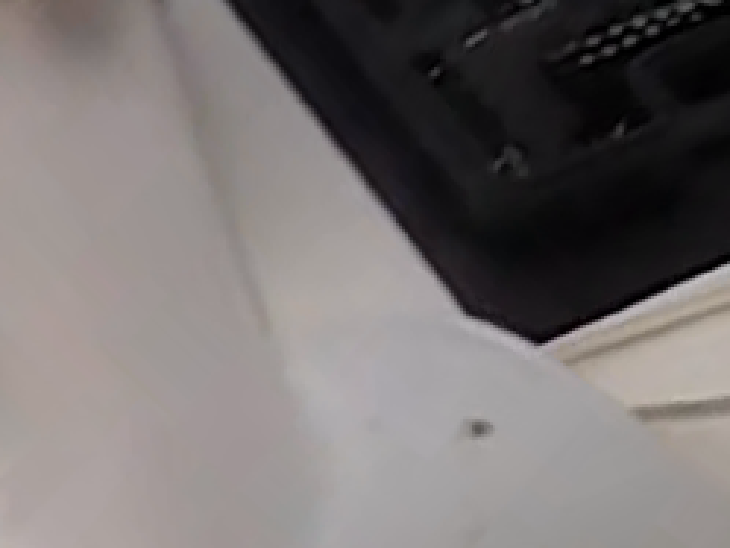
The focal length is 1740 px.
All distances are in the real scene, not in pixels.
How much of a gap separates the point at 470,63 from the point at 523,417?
0.586 ft

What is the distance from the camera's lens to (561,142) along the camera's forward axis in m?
0.501

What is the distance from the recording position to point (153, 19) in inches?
12.03

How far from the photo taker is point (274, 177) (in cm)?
57.7

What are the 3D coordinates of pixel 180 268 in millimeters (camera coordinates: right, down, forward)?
(-34, -1, 327)

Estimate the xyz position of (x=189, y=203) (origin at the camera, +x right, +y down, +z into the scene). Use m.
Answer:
(-0.032, -0.013, 0.322)

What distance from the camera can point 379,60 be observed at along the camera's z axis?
543 millimetres

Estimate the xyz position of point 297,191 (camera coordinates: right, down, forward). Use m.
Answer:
(-0.021, -0.027, 0.566)

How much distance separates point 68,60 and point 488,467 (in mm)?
144

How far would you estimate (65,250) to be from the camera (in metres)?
0.314

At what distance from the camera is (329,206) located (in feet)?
1.812

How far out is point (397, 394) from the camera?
0.407 metres

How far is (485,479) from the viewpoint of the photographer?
381 millimetres

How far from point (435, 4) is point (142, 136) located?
29.3 cm

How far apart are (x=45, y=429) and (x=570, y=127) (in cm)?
21.0

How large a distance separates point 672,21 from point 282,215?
0.139m

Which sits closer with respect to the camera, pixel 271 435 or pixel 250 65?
pixel 271 435

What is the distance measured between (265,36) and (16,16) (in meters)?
0.351

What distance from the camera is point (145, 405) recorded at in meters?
0.333
